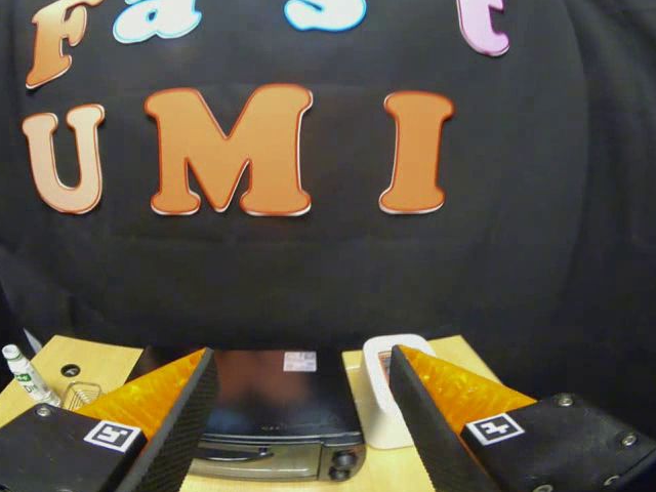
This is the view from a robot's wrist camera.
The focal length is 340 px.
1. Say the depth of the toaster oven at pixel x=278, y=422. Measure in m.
0.340 m
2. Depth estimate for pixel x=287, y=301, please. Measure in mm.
756 mm
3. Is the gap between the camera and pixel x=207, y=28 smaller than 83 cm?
Yes
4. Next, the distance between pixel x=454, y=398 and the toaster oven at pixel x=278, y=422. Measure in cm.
31.6 cm
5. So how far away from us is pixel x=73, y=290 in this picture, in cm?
71.3 cm
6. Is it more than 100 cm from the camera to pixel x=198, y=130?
No
